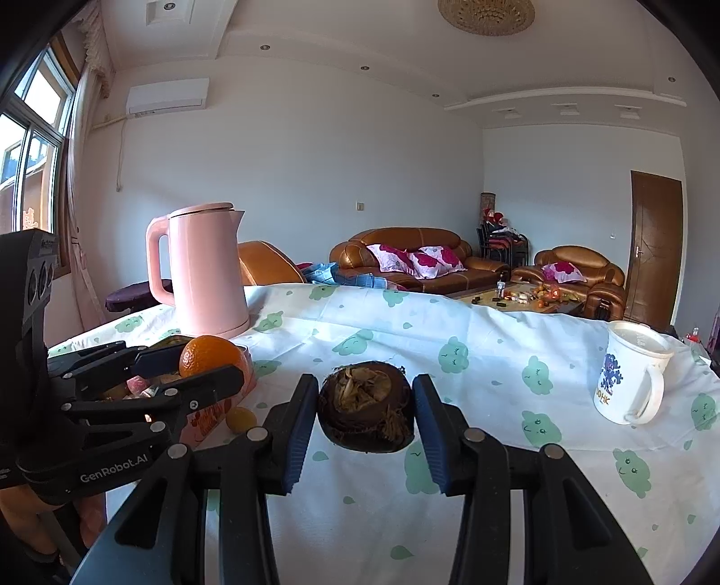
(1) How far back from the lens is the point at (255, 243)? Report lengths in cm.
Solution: The point at (255, 243) sits about 150.7 centimeters away.
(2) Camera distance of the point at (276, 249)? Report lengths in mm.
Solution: Maybe 1508 millimeters.
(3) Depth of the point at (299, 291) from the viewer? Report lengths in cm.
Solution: The camera is 51.4 centimeters from the point at (299, 291).
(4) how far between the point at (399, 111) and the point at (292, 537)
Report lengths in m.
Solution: 3.910 meters or so.
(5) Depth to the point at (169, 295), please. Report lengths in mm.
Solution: The point at (169, 295) sits about 429 millimeters away.
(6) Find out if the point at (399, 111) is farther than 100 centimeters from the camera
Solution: Yes
